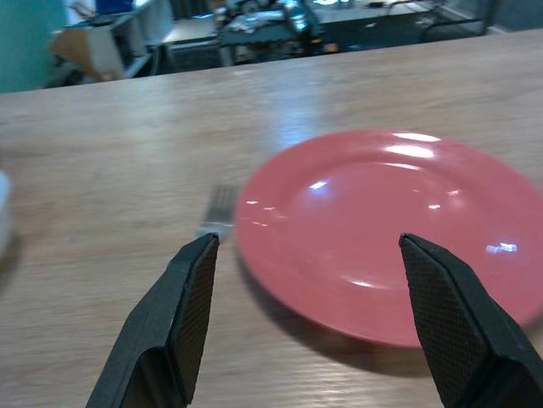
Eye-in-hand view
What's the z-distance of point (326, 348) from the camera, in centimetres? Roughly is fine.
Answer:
about 18 cm
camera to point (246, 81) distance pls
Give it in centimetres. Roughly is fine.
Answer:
about 50 cm
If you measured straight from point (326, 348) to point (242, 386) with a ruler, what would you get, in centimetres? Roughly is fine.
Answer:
about 5 cm
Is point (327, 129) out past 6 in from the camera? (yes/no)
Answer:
yes
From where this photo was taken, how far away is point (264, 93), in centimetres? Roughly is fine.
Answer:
about 46 cm
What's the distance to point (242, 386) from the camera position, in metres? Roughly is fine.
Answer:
about 0.16 m
